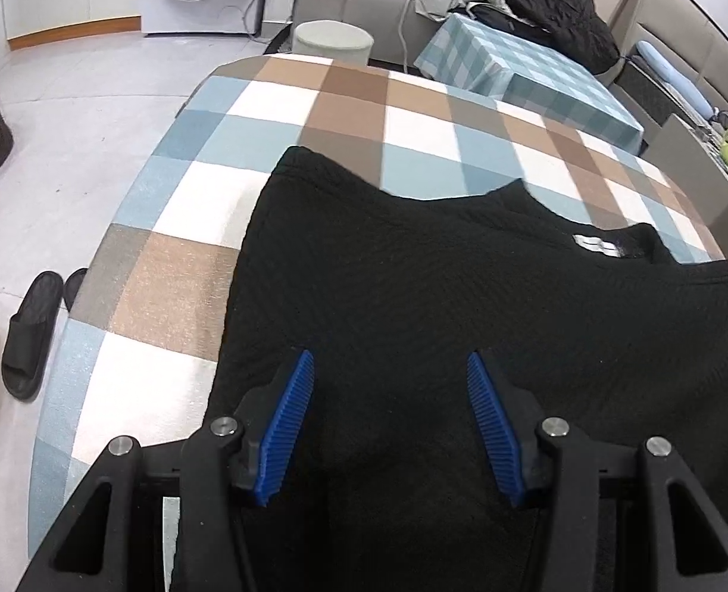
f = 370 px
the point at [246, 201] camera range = 22.1 cm
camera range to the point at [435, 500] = 13.8 cm
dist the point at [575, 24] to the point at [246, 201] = 171.5 cm
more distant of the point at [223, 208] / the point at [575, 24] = the point at [575, 24]
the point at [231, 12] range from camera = 121.7 cm
